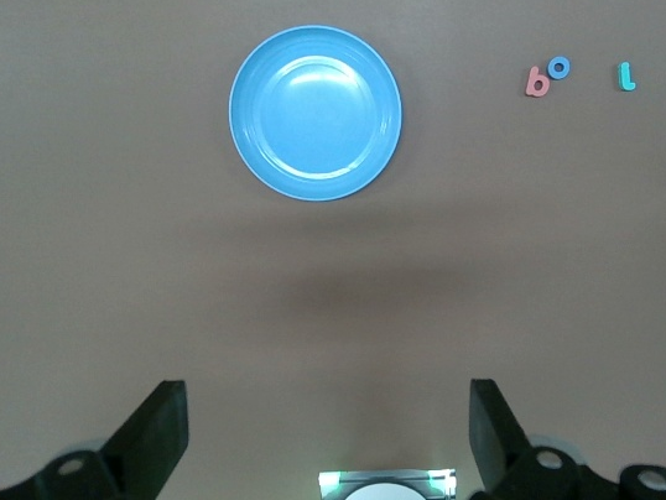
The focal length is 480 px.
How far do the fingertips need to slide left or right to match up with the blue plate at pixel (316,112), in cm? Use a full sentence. The side-to-side move that centers the gripper on the blue plate at pixel (316,112) is 4.2 cm to the left.
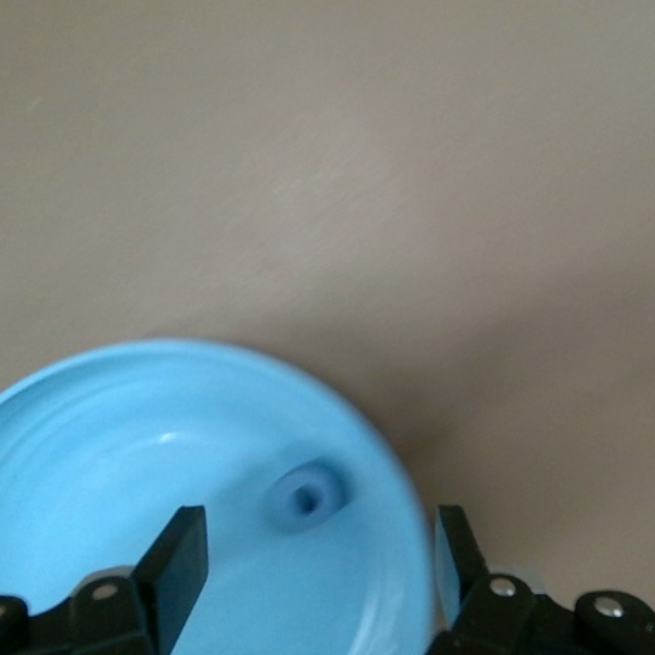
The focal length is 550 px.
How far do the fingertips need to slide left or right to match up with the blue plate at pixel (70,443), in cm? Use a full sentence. The side-to-side move that centers the gripper on the blue plate at pixel (70,443) is 10.1 cm to the left.
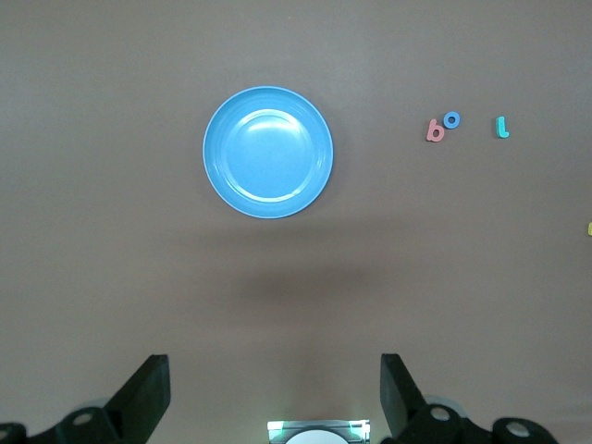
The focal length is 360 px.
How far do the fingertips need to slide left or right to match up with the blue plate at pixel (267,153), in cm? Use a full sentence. The side-to-side move that centers the gripper on the blue plate at pixel (267,153) is 3.9 cm to the left.
